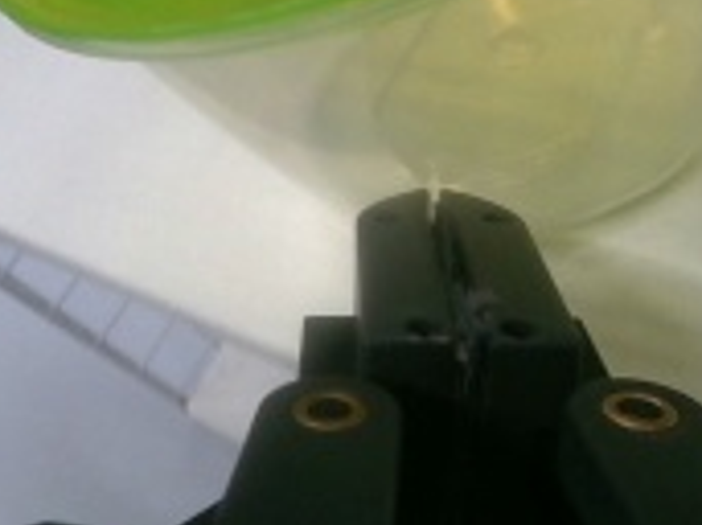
(1) Calculate the distance from the spot at pixel (x=186, y=157) to the spot at pixel (x=14, y=92). I need it in centimetres. Format: JSON
Solution: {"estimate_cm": 6.5}
(2) Calculate the distance from the spot at pixel (x=207, y=432) to the spot at pixel (x=346, y=461). I need it in centimetres. Format: JSON
Solution: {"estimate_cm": 32.7}
(3) Calculate the distance from the spot at pixel (x=437, y=432) to the spot at pixel (x=634, y=424). I need it in centimetres. Format: JSON
Solution: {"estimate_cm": 1.9}
(4) Give me the range from the camera to the spot at pixel (x=186, y=157). I need it in centimetres. Format: JSON
Solution: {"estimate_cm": 16.4}
(5) Is the spot at pixel (x=346, y=461) in excess of 4cm from the lens? Format: JSON
Solution: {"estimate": true}
(6) If I'm looking through this camera, how far away is the spot at pixel (x=437, y=432)? I need it in centimetres. Format: JSON
Solution: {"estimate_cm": 8.4}
